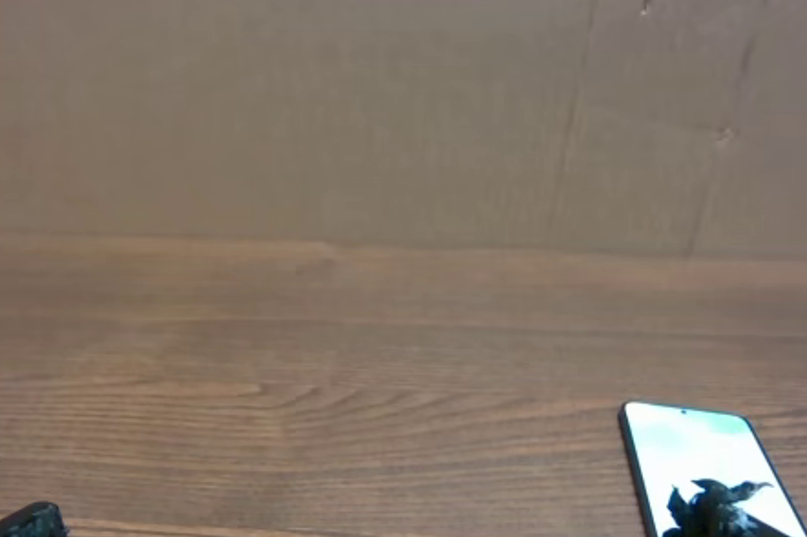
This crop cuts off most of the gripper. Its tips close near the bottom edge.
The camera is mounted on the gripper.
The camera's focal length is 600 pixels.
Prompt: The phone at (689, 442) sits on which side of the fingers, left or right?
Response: Right.

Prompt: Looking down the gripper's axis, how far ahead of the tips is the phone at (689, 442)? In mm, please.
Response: Approximately 211 mm.

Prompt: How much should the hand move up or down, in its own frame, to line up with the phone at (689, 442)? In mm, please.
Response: 143 mm down.

